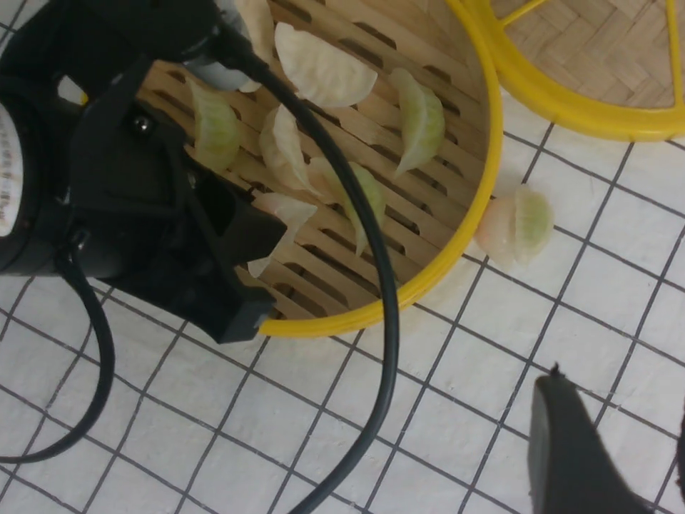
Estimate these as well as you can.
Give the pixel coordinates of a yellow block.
No yellow block in this image
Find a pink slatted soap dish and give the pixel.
Not found
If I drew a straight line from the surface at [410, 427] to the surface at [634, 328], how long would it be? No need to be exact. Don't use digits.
Fourteen centimetres
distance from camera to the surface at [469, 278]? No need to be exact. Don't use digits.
Thirty-eight centimetres
